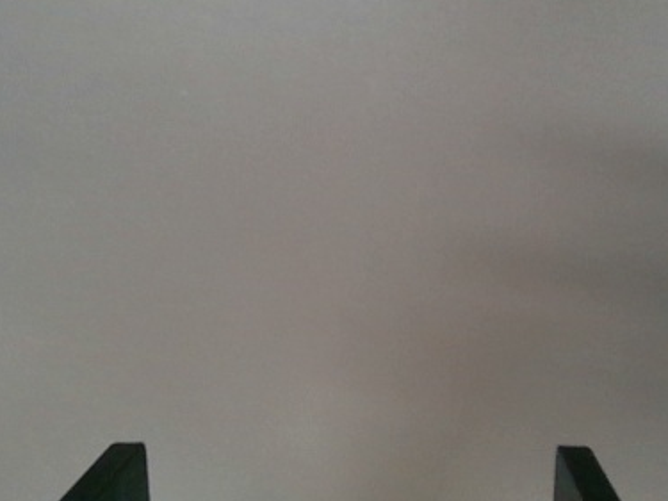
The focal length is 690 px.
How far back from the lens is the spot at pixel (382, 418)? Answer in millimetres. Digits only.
675
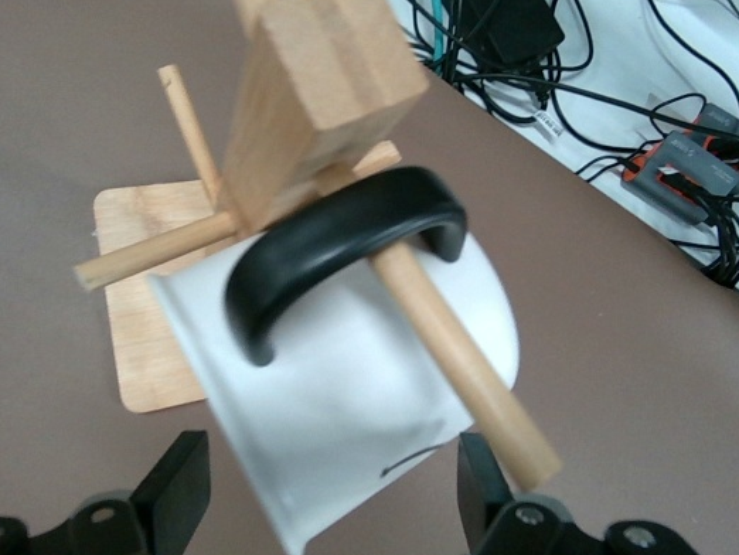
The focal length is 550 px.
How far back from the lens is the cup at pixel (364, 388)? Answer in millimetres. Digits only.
139
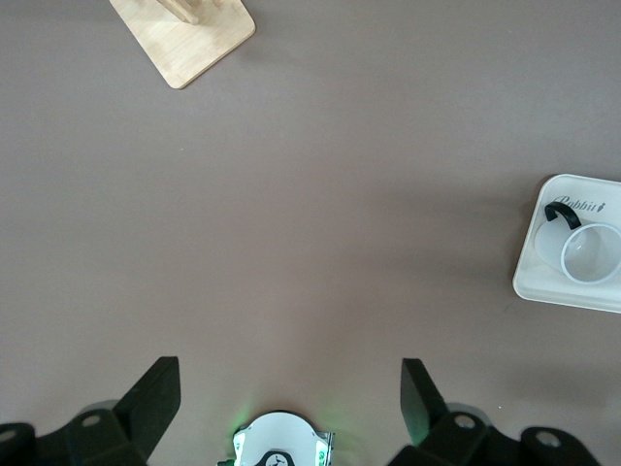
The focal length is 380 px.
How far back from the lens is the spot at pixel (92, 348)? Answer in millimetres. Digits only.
710
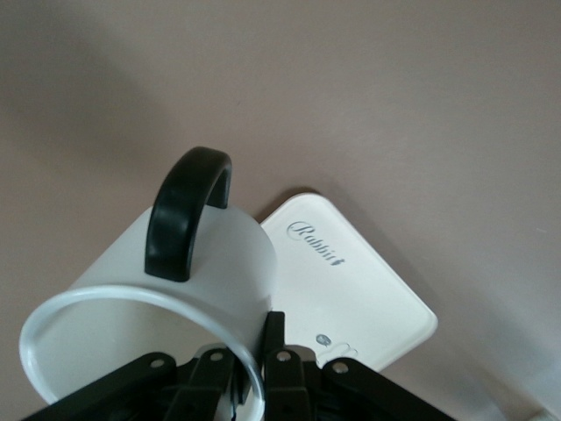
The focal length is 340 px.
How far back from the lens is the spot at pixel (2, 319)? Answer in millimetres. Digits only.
396
